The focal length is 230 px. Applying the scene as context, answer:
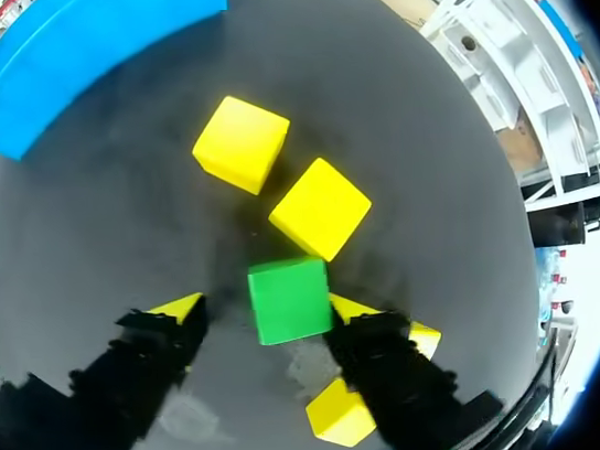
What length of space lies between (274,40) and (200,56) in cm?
4.9

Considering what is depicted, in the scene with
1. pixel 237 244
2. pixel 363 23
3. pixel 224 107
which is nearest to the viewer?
pixel 224 107

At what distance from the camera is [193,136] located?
10.4 centimetres

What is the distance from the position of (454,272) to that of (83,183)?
0.773 feet

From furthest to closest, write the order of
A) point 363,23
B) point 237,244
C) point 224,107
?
1. point 363,23
2. point 237,244
3. point 224,107

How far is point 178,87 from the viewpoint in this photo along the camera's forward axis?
0.104m

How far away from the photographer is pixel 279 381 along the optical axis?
104 millimetres

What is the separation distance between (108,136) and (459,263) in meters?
0.232

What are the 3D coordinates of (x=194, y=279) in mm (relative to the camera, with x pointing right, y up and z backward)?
(-49, -27, -101)

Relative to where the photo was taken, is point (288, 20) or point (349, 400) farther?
point (288, 20)

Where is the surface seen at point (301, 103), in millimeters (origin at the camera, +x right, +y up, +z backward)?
(2, 66, -115)

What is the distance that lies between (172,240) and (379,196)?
107 millimetres

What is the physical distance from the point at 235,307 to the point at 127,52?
0.597ft

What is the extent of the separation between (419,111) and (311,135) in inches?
3.21

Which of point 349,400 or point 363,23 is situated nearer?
point 349,400

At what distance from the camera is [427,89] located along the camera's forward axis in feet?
0.432

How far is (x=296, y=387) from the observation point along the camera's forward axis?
0.105 m

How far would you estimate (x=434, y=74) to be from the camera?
0.444ft

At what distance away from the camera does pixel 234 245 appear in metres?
0.105

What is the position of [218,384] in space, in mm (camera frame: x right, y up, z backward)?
(-40, -87, -98)

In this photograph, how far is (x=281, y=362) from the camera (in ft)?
0.344

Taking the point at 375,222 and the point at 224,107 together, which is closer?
the point at 224,107

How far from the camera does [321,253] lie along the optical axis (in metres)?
0.086
